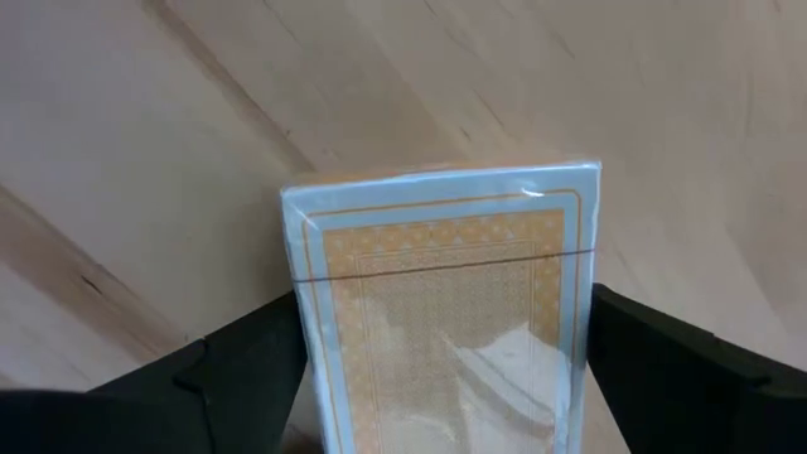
How far the fingers are from the beige tile at (440, 284)? Reply in plain English.

The beige tile at (440, 284) sits 25 millimeters from the gripper's fingertips.

